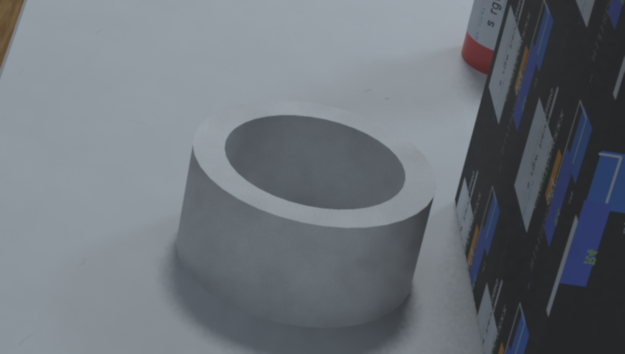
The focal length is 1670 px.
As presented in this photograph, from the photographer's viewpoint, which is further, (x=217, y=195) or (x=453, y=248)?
(x=453, y=248)

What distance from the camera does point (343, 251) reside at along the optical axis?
65.2cm

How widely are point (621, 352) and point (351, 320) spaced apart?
0.12m

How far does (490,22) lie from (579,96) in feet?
1.02

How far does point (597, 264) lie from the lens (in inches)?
22.66

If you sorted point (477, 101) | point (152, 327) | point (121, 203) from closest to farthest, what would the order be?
point (152, 327)
point (121, 203)
point (477, 101)

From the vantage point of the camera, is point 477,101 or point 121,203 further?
point 477,101

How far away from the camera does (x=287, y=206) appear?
651 millimetres

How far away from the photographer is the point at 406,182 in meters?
0.69

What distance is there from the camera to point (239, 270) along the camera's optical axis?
66.2 centimetres

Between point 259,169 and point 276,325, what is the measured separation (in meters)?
0.09

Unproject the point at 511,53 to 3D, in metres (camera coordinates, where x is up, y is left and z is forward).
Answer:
(0.052, -0.084, 0.706)

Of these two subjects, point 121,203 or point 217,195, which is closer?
point 217,195

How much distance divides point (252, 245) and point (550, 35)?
0.465ft

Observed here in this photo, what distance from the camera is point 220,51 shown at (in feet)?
2.86

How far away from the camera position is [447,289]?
2.334 feet

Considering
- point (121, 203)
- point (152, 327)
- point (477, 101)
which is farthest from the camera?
point (477, 101)

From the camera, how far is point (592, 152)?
0.56m

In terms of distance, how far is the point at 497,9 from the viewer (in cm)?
88.9

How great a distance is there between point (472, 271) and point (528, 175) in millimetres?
86

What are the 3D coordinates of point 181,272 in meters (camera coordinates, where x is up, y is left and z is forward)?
(-0.039, 0.054, 0.685)

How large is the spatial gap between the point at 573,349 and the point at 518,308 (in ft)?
0.13

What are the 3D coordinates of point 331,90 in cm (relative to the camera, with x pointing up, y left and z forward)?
(4.4, -1.0, 85.5)
